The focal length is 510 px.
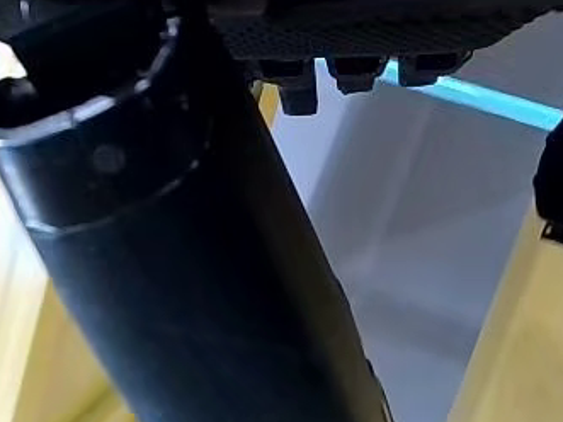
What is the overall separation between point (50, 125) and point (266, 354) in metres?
0.040

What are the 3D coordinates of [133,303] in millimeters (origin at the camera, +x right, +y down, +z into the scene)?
(-18, 11, 65)

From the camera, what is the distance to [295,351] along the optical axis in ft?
0.236

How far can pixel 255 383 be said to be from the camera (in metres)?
0.071

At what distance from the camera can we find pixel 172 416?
7.3 centimetres

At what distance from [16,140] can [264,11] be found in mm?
33

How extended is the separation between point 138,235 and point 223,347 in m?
0.019

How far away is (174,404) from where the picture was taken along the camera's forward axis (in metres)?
0.072

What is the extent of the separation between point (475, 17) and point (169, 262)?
52mm

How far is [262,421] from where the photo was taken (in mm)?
74

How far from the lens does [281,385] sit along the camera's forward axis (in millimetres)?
72

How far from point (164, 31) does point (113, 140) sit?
1.3 cm

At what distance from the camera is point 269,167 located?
0.229ft

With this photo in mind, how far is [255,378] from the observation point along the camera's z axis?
0.071 meters

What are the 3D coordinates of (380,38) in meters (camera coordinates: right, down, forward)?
(0.015, -0.025, 0.073)

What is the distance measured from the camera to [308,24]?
0.223 feet

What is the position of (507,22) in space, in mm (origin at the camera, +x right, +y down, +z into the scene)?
(32, -26, 69)
